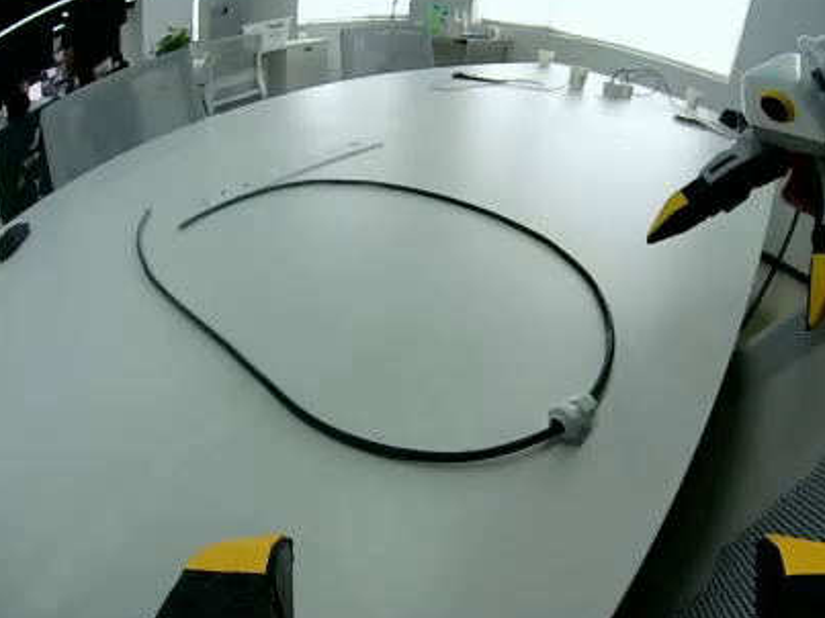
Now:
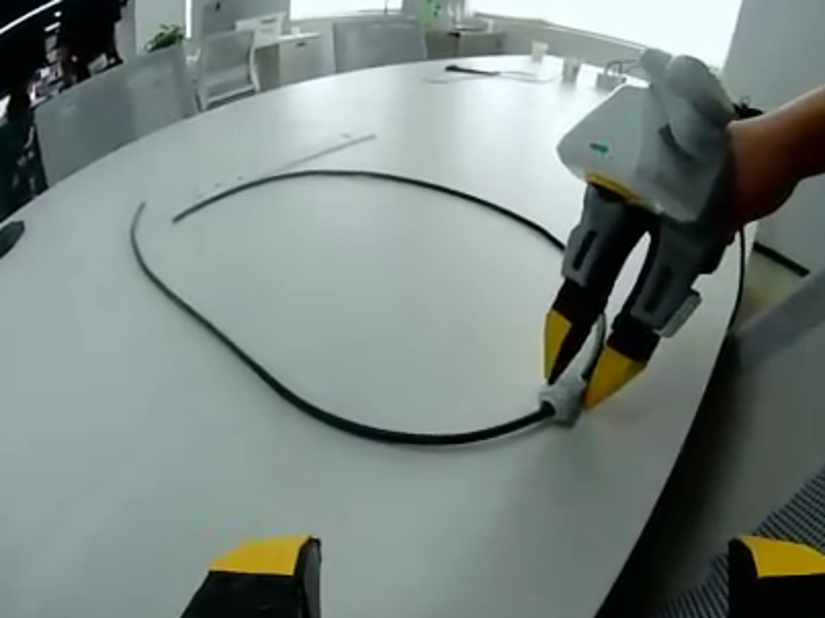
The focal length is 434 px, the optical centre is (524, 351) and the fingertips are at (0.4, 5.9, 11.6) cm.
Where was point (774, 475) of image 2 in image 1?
[780, 491]
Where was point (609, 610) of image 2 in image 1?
out of view
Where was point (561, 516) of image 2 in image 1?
[568, 533]
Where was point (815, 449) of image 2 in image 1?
[819, 465]
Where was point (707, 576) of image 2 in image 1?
[709, 586]
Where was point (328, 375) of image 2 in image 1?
[333, 390]
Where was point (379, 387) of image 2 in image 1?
[383, 404]
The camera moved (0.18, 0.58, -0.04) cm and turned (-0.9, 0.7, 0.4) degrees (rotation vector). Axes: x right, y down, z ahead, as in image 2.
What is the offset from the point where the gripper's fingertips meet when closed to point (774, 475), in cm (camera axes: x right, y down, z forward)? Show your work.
In image 1: (780, 491)
Lens distortion: too large to triangulate
Estimated depth: about 22.8 cm
Right of the camera: about 15.5 cm
Down from the camera: about 7.7 cm
From the fingertips = (right, down, depth) - fingertips = (15.5, 7.7, 22.8) - (0.4, 5.9, 11.6) = (15.1, 1.8, 11.2) cm
Between the fingers? no
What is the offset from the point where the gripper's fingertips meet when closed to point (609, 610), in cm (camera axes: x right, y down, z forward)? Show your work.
In image 1: out of view, so can't triangulate
Estimated depth: about 19.8 cm
Right of the camera: about 4.5 cm
Down from the camera: about 13.8 cm
From the fingertips = (right, down, depth) - fingertips = (4.5, 13.8, 19.8) - (0.4, 5.9, 11.6) = (4.1, 7.9, 8.2) cm
Between the fingers? no
